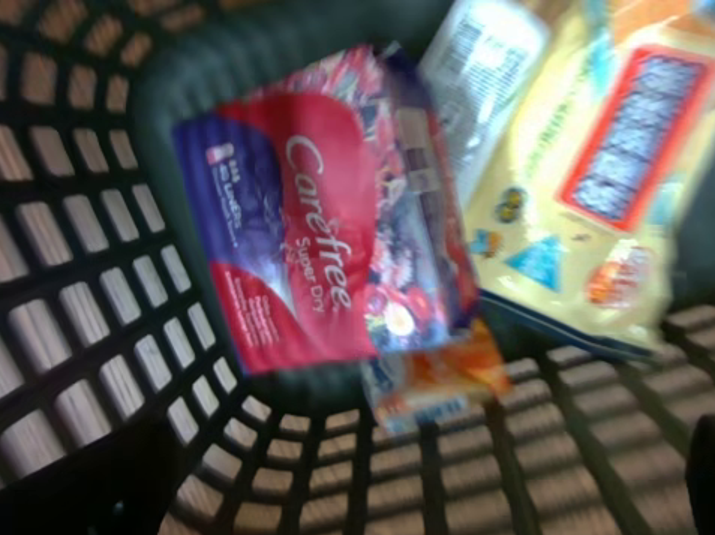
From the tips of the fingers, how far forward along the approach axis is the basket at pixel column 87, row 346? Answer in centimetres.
Roughly 9.1 cm.
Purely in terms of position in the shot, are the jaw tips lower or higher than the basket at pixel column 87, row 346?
The jaw tips are lower in the shot.
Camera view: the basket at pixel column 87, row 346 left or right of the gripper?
It's left for the basket at pixel column 87, row 346.
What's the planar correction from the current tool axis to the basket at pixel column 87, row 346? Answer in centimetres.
It's 13.6 cm to the left and 4.2 cm down.
